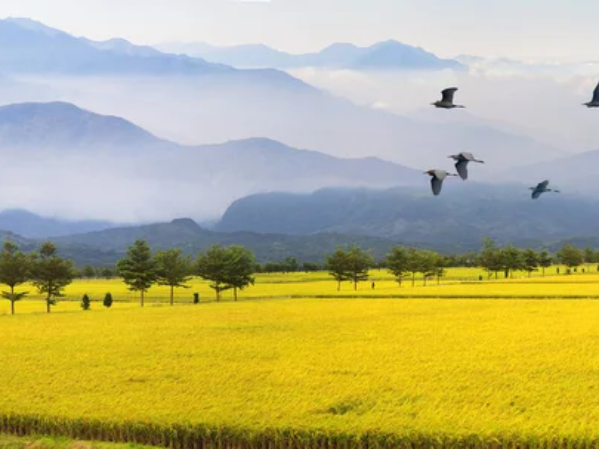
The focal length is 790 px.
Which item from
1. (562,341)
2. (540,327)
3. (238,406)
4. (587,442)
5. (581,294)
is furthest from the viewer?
(581,294)

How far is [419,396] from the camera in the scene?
89.2ft

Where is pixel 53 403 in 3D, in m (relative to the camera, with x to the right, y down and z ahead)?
(-8.45, 6.20, 27.56)

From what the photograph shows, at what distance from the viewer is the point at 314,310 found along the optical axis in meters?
67.7

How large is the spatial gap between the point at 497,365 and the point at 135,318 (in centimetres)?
3833

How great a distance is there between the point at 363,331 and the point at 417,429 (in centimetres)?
2637

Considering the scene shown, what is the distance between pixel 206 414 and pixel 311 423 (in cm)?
363

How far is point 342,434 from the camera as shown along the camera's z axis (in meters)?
22.5

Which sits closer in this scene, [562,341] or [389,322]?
[562,341]

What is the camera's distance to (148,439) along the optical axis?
24.5 m

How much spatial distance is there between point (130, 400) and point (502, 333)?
24.9 metres

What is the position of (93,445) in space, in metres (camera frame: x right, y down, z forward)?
(-6.29, 6.78, 24.45)

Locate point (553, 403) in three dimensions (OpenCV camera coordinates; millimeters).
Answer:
(8284, 5855, 25477)

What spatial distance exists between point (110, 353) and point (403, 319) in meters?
23.8

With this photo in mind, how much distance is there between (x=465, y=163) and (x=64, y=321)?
176 ft

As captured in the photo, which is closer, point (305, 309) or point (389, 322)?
point (389, 322)

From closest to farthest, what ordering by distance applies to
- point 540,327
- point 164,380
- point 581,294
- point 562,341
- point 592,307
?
1. point 164,380
2. point 562,341
3. point 540,327
4. point 592,307
5. point 581,294

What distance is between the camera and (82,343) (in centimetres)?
4520

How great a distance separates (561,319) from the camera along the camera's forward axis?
52.9m

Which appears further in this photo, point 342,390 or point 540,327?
point 540,327

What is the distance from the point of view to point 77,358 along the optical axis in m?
38.9

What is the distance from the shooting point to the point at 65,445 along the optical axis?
80.5 feet

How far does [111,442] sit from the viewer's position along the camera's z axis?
81.3 ft
